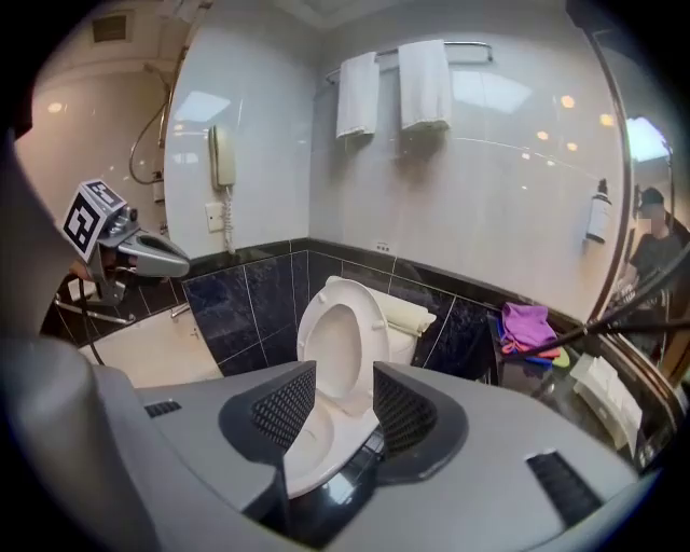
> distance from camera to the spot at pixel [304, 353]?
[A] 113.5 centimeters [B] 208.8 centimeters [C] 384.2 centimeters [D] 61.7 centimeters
D
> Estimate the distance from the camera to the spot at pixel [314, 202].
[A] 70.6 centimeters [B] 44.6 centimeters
A
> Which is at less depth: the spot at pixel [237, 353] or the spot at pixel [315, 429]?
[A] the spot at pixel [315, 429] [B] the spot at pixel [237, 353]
A
